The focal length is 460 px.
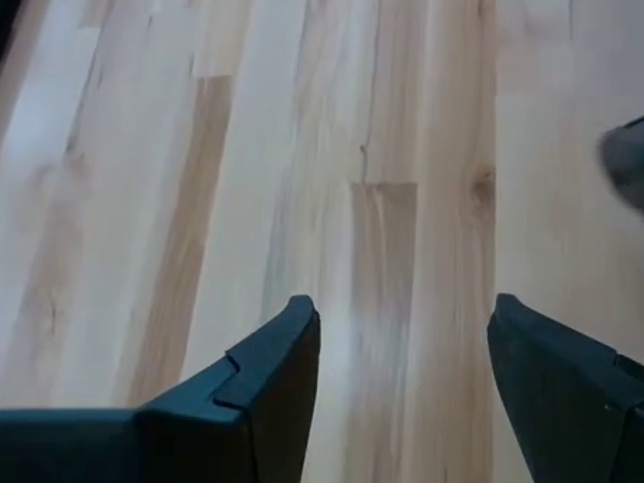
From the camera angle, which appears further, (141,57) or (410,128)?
(141,57)

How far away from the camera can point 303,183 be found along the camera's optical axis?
283 mm

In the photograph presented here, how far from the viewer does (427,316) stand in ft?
0.778

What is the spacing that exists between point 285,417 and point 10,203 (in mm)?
354

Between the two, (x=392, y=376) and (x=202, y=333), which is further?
(x=202, y=333)

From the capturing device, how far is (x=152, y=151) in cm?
32.5

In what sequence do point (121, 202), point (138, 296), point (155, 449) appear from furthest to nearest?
1. point (121, 202)
2. point (138, 296)
3. point (155, 449)

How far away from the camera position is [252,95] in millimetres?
316

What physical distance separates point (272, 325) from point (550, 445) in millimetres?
54

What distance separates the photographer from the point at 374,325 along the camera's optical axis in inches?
9.60

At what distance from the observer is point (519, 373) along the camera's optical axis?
85 millimetres

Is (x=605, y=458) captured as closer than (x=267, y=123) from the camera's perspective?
Yes

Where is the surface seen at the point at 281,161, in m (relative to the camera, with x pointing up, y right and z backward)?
(0.051, -0.025, -0.293)

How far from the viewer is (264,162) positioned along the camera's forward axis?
29.7 centimetres

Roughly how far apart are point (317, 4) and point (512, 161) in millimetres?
182

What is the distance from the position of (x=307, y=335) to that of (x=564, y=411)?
0.151 feet

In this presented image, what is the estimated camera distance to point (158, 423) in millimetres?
39

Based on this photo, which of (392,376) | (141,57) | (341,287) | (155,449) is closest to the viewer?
(155,449)

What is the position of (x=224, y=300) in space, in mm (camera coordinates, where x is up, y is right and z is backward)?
(-35, -56, -274)

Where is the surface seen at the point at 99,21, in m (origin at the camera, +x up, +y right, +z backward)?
(0.179, -0.180, -0.385)

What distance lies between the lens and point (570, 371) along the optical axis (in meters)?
0.068

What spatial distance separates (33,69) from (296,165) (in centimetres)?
25.7

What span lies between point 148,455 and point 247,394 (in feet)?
0.084
